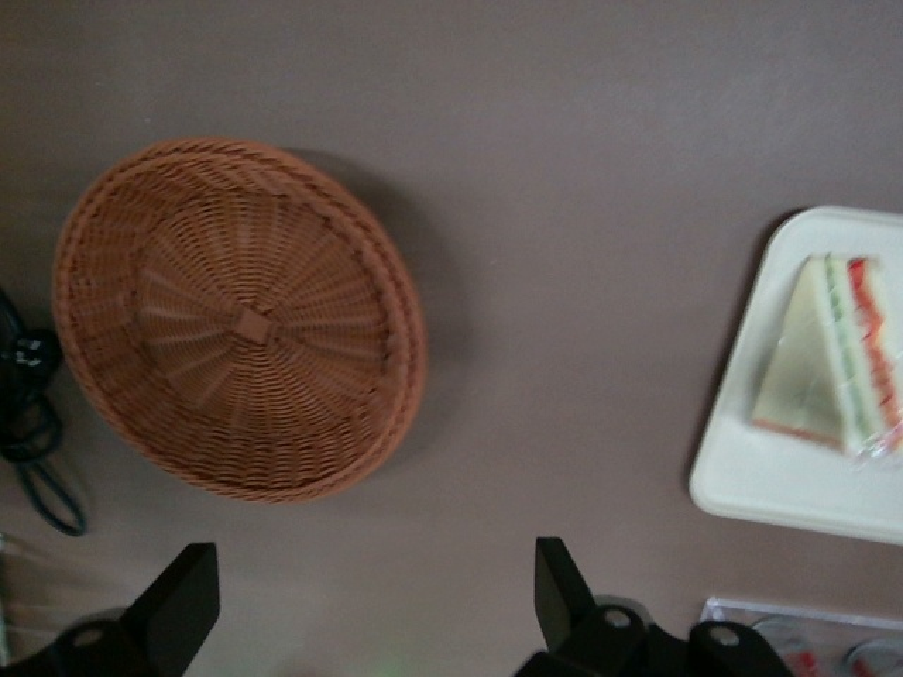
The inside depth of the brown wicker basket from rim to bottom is 4.7 centimetres.
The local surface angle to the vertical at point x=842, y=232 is 87 degrees.
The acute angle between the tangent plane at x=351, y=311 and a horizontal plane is 3 degrees.
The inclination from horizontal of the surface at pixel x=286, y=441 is 38 degrees.
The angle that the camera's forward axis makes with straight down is 20 degrees.
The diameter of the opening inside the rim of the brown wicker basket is 26.6 centimetres.
